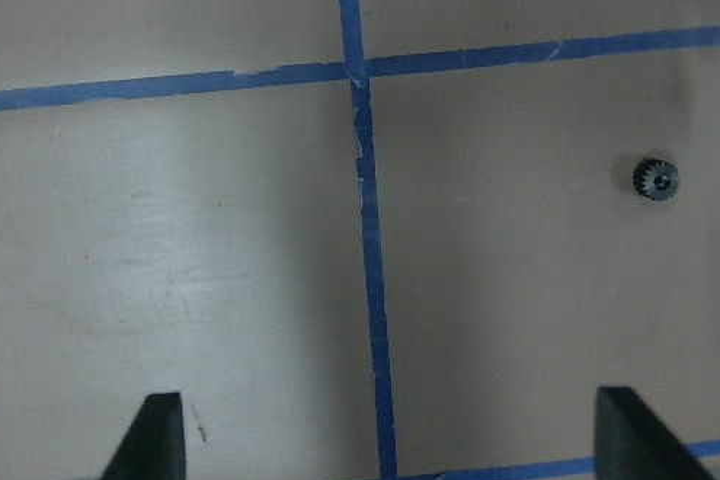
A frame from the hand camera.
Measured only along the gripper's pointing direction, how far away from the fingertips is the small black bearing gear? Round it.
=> 0.21 m.
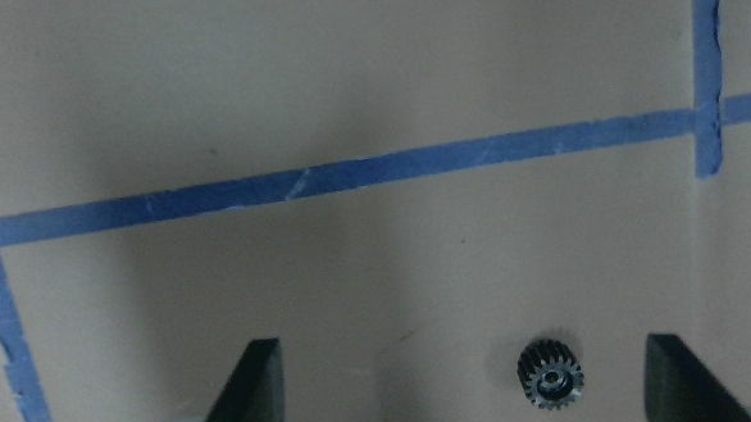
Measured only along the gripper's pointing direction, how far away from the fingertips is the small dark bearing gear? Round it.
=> 0.05 m.
